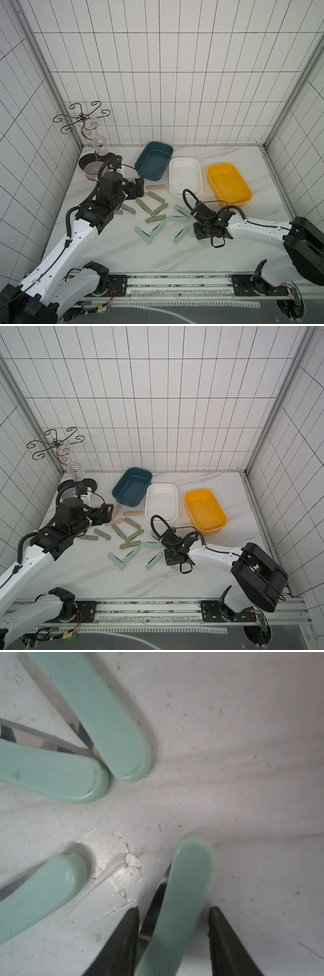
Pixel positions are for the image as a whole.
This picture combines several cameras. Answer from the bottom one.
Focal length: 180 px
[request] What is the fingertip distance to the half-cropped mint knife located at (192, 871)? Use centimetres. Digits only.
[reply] 2.7
